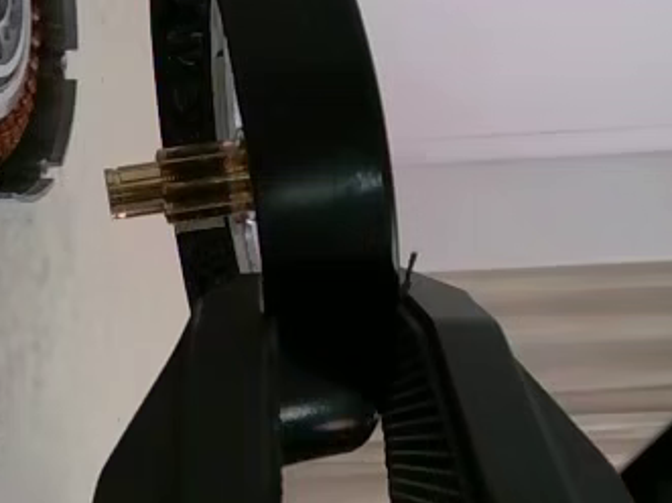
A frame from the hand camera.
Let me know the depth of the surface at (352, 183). Its depth is about 8.4 cm.
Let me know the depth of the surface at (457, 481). Its depth is about 6.8 cm.
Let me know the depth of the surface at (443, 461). Its depth is about 7.1 cm.
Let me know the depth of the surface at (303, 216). Its depth is about 8.3 cm.
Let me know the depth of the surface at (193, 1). Its depth is about 14.3 cm.
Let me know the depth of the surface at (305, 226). Its depth is about 8.3 cm.
